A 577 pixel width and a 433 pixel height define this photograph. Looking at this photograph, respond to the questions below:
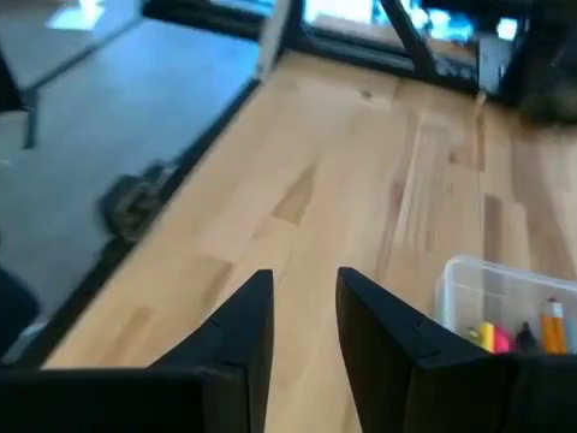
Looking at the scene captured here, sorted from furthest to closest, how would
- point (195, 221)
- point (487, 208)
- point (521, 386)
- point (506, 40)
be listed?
point (506, 40) > point (487, 208) > point (195, 221) > point (521, 386)

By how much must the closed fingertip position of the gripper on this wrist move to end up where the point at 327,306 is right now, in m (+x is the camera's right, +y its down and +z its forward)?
(0.029, 0.058, 0.230)

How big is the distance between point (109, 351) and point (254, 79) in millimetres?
421

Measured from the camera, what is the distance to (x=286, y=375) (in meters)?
0.296

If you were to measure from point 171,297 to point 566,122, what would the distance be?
58.5cm

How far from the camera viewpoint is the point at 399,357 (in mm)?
64

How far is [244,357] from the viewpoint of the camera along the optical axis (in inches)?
2.40

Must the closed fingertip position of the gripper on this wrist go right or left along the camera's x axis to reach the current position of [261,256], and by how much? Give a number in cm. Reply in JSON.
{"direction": "left", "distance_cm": 3.0}

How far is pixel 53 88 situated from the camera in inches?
65.96

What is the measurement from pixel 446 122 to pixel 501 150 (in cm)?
7.9

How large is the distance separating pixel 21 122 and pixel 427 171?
1635 mm

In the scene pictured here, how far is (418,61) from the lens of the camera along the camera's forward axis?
1.952 feet

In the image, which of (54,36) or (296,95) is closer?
(296,95)

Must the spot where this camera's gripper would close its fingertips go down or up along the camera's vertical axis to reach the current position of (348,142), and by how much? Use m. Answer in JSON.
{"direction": "up", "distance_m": 0.111}

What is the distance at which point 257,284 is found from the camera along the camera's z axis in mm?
94

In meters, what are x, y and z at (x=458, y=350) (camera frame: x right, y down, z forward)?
(0.026, 0.021, 0.063)

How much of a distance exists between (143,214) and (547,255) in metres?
0.397

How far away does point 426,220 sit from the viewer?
0.419 meters

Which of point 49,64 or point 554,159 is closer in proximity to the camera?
point 554,159

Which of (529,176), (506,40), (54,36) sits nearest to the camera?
(529,176)

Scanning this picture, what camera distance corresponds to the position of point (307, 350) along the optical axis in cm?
31.1

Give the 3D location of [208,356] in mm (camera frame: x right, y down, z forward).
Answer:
(-13, 22, 61)

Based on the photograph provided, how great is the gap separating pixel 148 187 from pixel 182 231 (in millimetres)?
55

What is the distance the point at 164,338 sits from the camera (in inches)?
11.93

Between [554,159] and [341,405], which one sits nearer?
[341,405]

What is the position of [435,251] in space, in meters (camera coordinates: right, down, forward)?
(0.144, 0.035, 0.393)

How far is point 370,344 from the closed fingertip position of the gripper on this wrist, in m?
0.035
